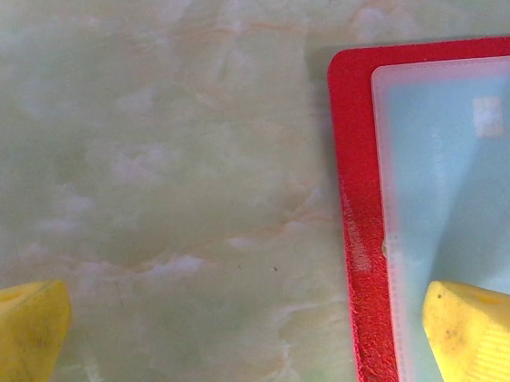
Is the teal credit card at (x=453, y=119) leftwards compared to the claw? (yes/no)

no

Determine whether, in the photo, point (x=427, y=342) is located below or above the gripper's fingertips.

below

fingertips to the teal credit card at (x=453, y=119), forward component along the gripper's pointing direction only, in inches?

1.0 inches

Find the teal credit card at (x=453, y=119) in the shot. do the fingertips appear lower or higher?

lower

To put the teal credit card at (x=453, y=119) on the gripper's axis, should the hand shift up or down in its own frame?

up

